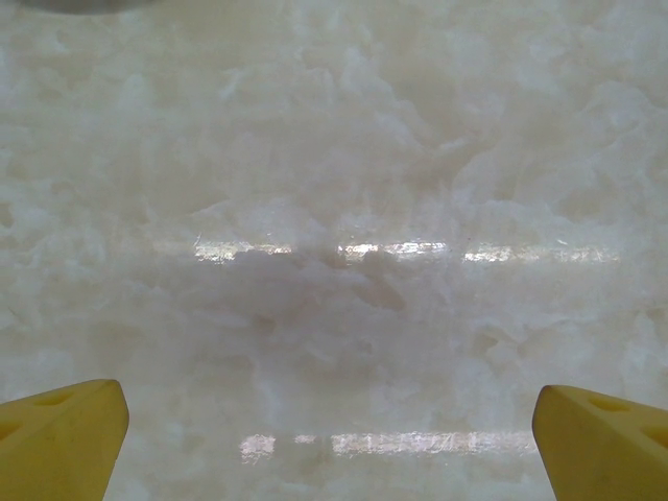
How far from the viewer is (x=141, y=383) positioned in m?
0.221

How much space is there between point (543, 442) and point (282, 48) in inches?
7.86

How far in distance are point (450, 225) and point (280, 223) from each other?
0.295ft

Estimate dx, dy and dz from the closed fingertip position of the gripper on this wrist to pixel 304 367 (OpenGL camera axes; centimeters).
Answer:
(-1.3, -2.7, -12.9)

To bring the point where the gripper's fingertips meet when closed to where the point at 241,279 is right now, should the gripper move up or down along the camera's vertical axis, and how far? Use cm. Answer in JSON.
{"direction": "up", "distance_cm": 2.1}

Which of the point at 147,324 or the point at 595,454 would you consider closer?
the point at 595,454

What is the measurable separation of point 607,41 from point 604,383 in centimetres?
18.5

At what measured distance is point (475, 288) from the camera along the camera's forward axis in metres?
0.221

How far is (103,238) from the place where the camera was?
0.699 ft

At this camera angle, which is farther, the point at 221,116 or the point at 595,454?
the point at 221,116

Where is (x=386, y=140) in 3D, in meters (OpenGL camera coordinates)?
(0.031, 0.059, -0.213)

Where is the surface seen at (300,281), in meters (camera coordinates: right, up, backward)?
(-0.014, -0.014, -0.218)

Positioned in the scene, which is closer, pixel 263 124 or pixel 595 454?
pixel 595 454

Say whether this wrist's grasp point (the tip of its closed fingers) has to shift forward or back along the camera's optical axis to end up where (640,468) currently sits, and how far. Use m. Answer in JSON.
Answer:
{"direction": "back", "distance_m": 0.029}

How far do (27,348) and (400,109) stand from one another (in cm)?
23.4

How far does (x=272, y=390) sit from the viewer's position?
22.3 cm

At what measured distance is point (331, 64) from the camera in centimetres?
20.8

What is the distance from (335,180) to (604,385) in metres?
0.190

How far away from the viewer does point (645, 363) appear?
228 millimetres

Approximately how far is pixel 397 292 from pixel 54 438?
17.2 centimetres

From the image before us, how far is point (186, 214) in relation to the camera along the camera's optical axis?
213mm

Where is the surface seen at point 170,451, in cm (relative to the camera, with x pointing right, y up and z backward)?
(-8.6, -10.9, -22.5)

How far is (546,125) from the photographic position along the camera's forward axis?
214 millimetres

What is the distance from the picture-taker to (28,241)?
21.2 centimetres

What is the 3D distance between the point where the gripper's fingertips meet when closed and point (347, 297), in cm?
12.7
